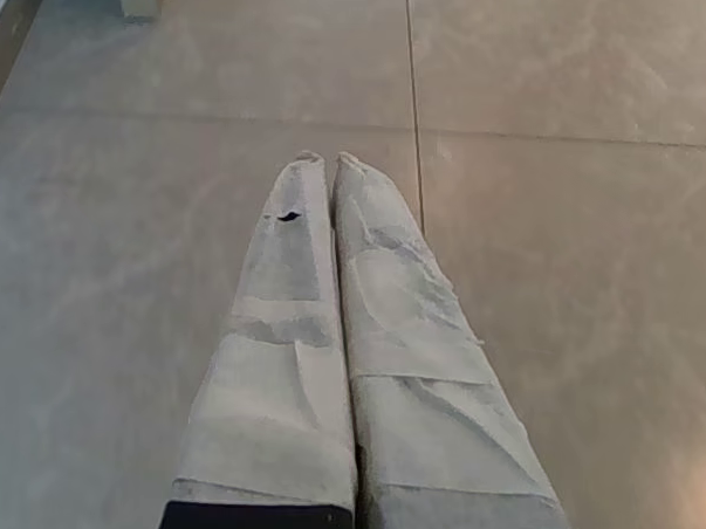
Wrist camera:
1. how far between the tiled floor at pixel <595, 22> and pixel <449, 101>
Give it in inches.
13.1 in
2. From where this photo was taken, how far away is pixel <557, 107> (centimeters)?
114.0 cm
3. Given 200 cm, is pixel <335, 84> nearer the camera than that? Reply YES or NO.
YES
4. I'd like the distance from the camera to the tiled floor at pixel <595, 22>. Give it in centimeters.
127.5 cm
